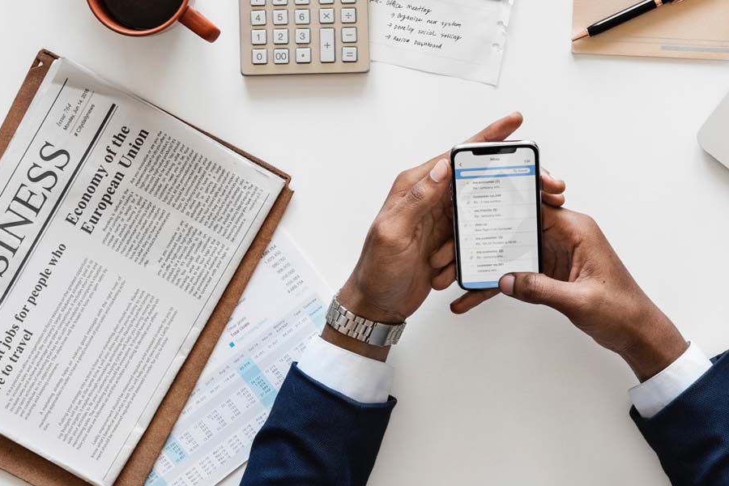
The white shirt cuff at 347,371 is at a depth of 84.0cm.
From where the picture was taken, the surface at 636,238 is about 89.0cm away.
The white shirt cuff at 347,371 and the surface at 2,253 sit about 32.1cm from each other.
The distance between the lens and the surface at 666,214 is 89.3cm.
In the real scene, the surface at 636,238 and the smartphone at 496,211 are separated by 15.6cm, point to point.
